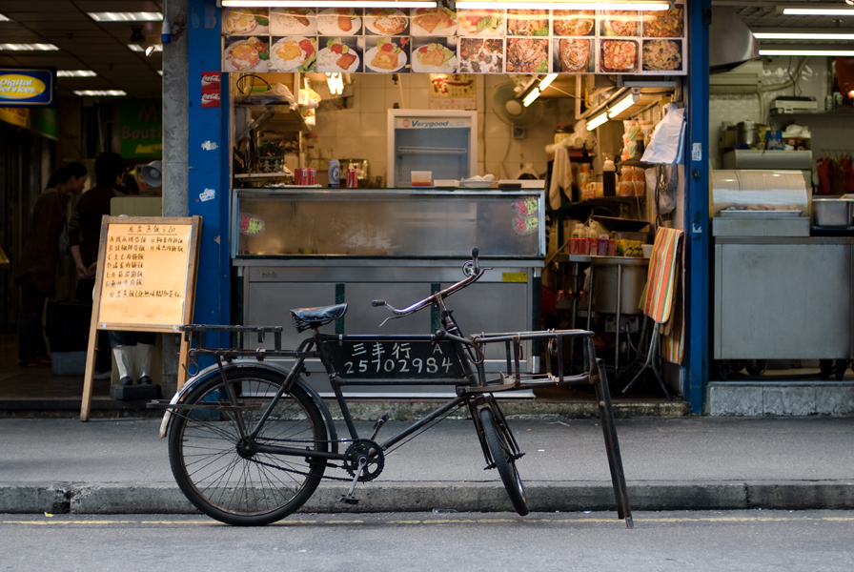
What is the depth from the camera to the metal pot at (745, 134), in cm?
985.9
